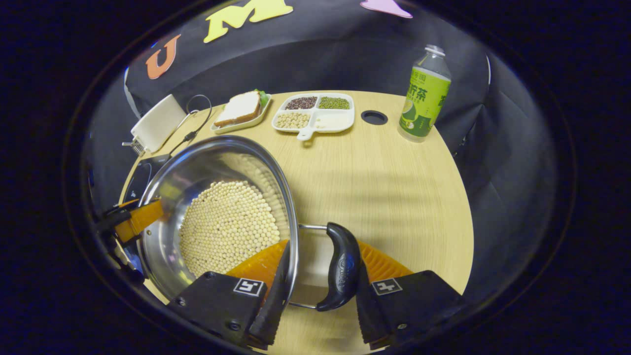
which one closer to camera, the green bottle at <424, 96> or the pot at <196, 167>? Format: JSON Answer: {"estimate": "green bottle"}
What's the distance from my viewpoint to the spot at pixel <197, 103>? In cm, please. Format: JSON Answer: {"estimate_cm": 47.7}
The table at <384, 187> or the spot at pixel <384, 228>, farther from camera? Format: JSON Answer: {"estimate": "table at <384, 187>"}
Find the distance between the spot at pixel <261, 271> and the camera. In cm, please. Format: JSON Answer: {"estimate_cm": 8.3}
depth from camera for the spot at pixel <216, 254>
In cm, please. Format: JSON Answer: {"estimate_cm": 15.9}
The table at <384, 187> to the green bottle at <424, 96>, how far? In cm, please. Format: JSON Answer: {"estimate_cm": 16.8}
